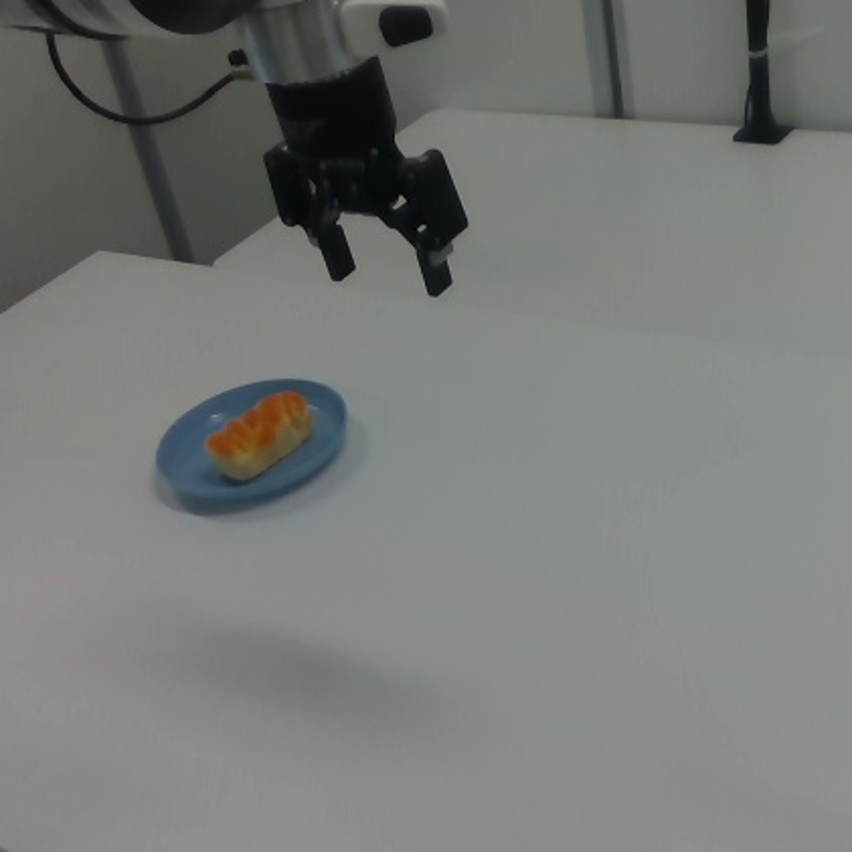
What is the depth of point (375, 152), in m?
0.808
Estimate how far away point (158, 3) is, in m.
0.654
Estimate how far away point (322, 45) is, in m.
0.752
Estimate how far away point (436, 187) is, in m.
0.817
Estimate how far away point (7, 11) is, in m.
0.703
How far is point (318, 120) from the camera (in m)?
0.783
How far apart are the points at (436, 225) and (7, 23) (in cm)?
27.8
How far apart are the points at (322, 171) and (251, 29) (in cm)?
11.9
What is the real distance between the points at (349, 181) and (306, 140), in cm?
4.2
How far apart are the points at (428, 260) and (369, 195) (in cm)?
6.0
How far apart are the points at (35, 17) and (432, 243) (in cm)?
27.4
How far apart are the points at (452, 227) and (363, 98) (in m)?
0.102
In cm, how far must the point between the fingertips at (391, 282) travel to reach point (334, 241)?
5.2
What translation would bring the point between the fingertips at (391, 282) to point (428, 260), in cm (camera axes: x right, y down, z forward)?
3.2, -1.1, -4.6
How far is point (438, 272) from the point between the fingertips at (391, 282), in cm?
5.7
